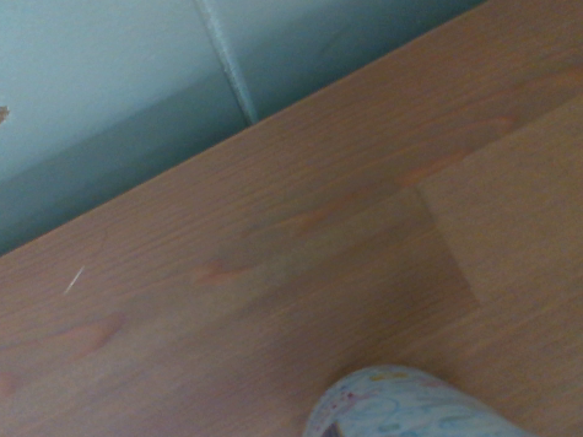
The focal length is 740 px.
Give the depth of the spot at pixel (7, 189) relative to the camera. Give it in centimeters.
approximately 27.4 cm

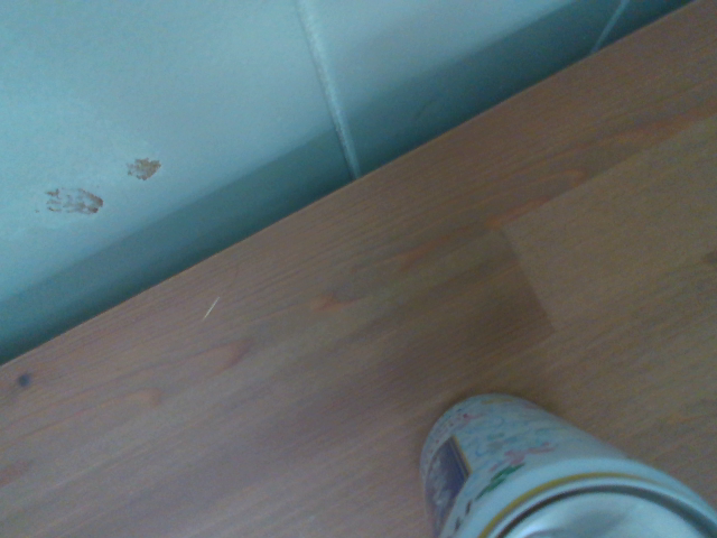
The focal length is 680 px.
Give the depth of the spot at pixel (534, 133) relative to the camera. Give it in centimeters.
approximately 27.4 cm

